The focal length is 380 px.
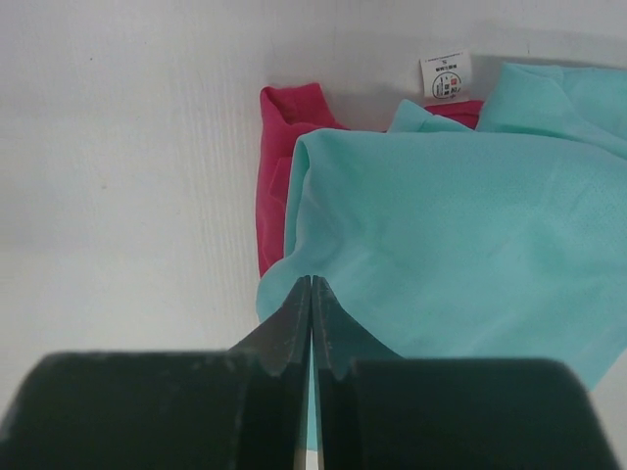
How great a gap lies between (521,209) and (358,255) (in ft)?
0.218

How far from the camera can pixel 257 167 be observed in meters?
0.245

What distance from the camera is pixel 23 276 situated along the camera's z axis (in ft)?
1.026

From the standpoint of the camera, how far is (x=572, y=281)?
6.64 inches

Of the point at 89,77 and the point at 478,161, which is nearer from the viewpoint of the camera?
the point at 478,161

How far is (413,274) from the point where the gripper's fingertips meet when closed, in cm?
4.7

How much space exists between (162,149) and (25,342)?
0.239 meters

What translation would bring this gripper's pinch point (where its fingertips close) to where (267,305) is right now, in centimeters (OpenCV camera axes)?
(-2.0, 1.2, 2.5)

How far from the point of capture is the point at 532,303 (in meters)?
0.175

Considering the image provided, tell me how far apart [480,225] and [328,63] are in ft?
0.419

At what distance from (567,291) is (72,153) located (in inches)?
12.11

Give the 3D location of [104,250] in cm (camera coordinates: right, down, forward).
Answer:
(-16.0, 0.8, 28.9)

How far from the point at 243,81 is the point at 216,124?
32 millimetres

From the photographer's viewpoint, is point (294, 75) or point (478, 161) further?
point (294, 75)

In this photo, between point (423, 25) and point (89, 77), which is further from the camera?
point (89, 77)

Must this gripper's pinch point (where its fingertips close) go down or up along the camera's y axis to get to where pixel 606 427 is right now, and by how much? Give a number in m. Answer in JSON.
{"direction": "down", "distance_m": 0.121}

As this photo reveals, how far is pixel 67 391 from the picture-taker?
0.104ft

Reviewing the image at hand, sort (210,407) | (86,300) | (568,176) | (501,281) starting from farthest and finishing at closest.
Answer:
(86,300) > (501,281) > (568,176) > (210,407)

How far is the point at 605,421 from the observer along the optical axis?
27.9 centimetres

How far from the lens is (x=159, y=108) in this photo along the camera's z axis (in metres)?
0.240

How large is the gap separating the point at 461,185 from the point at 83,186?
25.4 cm

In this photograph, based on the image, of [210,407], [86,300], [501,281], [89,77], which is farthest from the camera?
[86,300]

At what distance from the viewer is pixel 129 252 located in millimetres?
286

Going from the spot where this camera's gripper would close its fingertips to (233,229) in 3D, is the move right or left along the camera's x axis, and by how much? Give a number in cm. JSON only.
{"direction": "left", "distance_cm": 5.5}

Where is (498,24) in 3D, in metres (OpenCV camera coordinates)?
(0.095, -0.112, 0.196)

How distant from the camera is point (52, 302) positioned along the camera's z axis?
318 millimetres

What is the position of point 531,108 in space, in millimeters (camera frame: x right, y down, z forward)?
(93, -57, 163)
